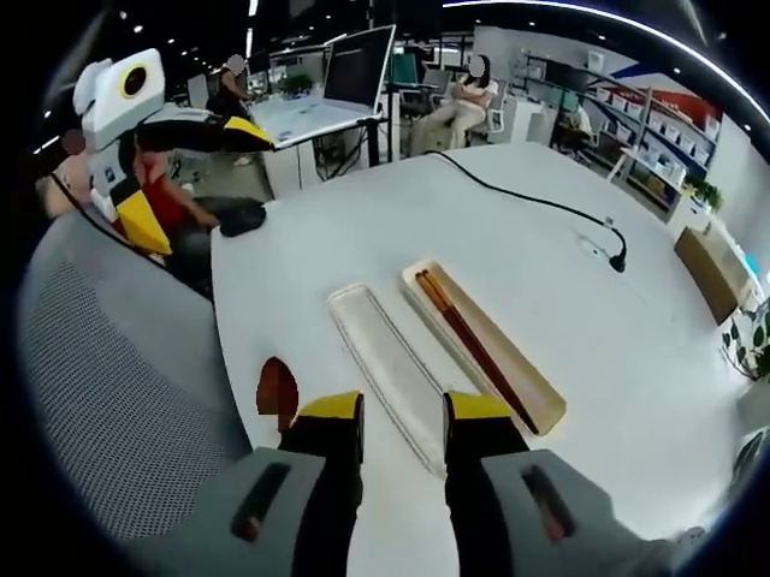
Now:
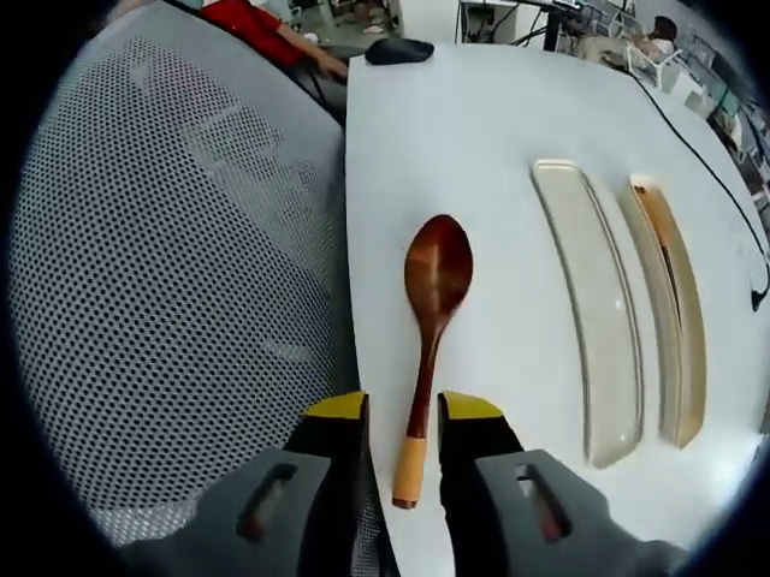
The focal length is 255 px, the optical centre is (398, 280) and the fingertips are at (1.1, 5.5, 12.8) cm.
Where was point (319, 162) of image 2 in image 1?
[200, 339]
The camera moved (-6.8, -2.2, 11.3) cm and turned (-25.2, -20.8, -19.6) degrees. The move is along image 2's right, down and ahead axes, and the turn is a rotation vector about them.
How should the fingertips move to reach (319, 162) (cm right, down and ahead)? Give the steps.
Match in image 1: (200, 339)
Lens distortion: too large to triangulate
Depth by eye: about 18.9 cm
Right of the camera: about -6.6 cm
Down from the camera: about -9.8 cm
From the fingertips = (right, down, depth) - fingertips = (-6.6, -9.8, 18.9) - (1.1, 5.5, 12.8) = (-7.7, -15.3, 6.1) cm
Between the fingers? no
